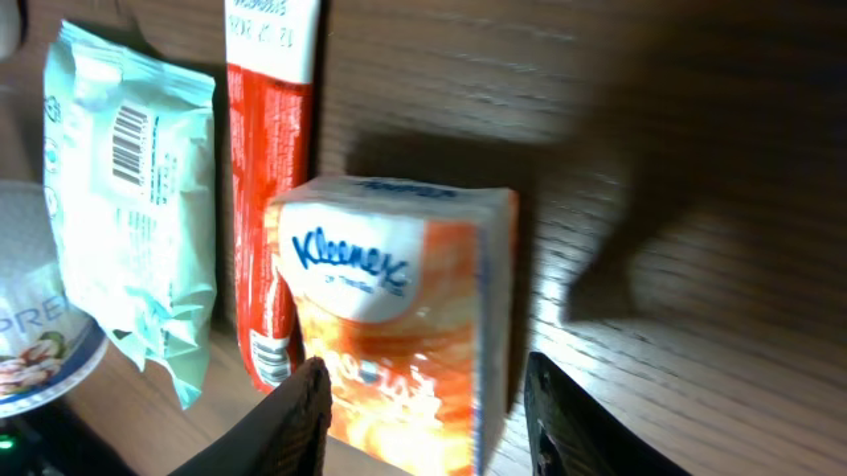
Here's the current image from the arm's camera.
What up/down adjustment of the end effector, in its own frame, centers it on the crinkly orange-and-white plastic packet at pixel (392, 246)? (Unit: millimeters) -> 35 up
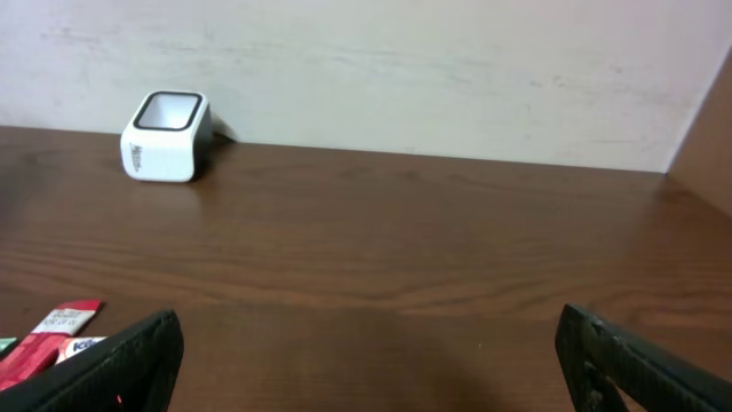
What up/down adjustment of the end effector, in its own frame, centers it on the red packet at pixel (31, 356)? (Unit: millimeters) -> 125 down
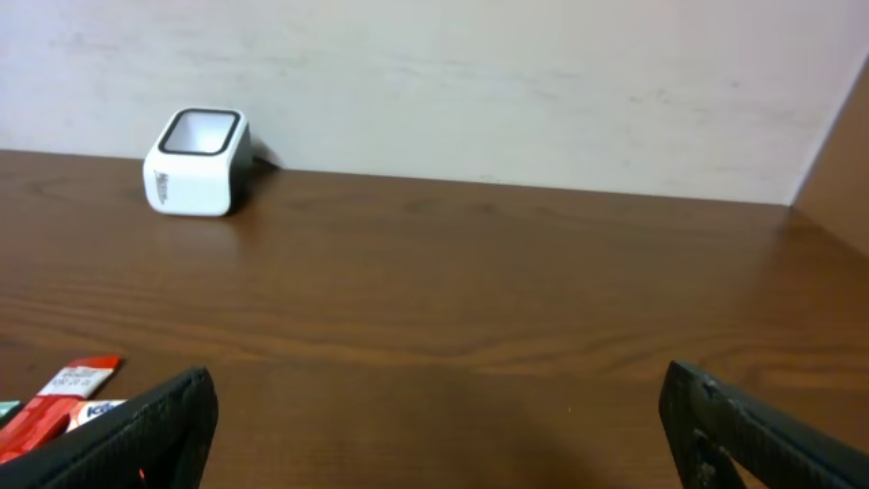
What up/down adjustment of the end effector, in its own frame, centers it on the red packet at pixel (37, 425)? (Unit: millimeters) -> 125 down
